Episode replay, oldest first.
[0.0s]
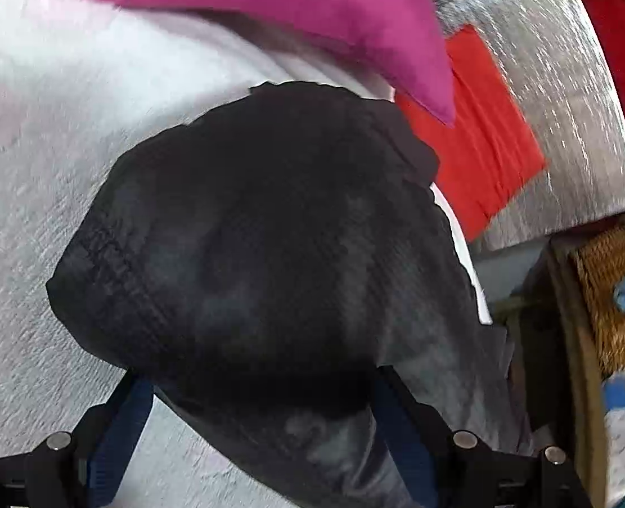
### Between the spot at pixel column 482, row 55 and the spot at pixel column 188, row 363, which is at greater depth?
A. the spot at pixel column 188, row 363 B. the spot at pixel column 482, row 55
B. the spot at pixel column 482, row 55

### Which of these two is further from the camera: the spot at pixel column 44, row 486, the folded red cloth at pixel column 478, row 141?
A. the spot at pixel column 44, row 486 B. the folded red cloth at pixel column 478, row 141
B. the folded red cloth at pixel column 478, row 141

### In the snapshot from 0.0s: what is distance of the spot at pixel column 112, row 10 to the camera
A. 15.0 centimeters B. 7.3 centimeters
A. 15.0 centimeters

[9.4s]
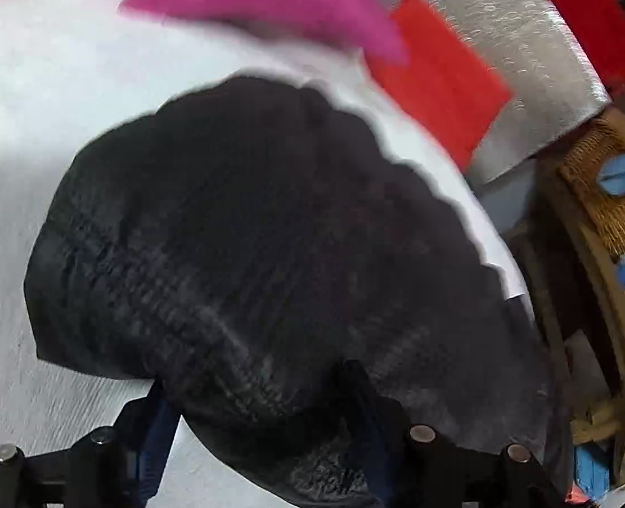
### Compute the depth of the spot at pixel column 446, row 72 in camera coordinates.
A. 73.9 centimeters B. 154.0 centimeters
A. 73.9 centimeters

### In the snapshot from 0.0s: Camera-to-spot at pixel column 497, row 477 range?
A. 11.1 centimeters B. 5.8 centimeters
B. 5.8 centimeters

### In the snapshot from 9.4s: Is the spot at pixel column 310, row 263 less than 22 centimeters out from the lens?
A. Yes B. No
A. Yes

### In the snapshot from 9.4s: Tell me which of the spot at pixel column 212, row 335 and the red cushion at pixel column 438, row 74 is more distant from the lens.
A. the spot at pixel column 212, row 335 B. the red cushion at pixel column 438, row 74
B. the red cushion at pixel column 438, row 74

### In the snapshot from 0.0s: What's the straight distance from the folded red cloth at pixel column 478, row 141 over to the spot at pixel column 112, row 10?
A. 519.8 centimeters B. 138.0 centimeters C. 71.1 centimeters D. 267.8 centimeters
C. 71.1 centimeters

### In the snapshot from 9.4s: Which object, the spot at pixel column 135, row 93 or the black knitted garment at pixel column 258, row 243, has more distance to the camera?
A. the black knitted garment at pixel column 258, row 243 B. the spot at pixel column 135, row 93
B. the spot at pixel column 135, row 93

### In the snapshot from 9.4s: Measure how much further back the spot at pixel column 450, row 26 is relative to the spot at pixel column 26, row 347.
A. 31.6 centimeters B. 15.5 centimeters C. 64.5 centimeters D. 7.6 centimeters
C. 64.5 centimeters

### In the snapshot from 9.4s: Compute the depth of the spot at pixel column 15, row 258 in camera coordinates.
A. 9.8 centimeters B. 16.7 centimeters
A. 9.8 centimeters

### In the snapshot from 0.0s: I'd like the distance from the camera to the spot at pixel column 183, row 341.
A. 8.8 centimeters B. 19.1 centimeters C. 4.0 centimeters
A. 8.8 centimeters

